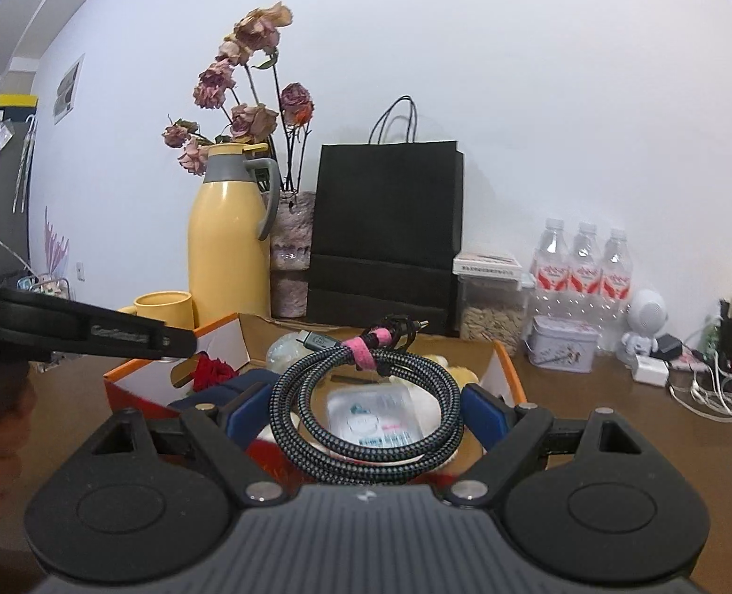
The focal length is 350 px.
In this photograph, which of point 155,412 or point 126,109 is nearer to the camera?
point 155,412

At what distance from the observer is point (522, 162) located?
53.1 cm

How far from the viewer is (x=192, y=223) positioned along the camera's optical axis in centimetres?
44.8

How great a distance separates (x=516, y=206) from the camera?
1.826 ft

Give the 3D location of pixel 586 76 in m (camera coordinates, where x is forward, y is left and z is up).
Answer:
(0.427, -0.378, 0.385)

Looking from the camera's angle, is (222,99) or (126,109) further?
(126,109)

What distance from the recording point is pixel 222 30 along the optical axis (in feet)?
2.13

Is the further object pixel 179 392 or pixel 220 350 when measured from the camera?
pixel 220 350

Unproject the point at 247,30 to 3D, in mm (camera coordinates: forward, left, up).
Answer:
(362, 165, 371)

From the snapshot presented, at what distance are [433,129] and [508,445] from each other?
0.60 m

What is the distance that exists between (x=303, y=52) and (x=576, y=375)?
781 mm

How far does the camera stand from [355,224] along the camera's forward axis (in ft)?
1.71

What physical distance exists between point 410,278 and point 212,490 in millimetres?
479

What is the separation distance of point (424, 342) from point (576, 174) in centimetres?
41.3

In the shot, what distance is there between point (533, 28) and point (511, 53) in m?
0.07

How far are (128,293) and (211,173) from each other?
859 mm

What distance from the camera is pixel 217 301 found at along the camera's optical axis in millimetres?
453

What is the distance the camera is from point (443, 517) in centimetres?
4.8

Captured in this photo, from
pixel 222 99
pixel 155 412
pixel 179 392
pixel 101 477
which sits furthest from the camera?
pixel 222 99

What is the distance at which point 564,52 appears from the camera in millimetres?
426

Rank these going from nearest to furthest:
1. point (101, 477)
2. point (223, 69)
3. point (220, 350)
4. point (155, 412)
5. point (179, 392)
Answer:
point (101, 477)
point (155, 412)
point (179, 392)
point (220, 350)
point (223, 69)

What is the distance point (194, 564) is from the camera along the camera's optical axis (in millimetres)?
34

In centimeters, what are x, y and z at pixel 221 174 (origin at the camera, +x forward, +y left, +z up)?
(43.6, 19.9, 17.0)
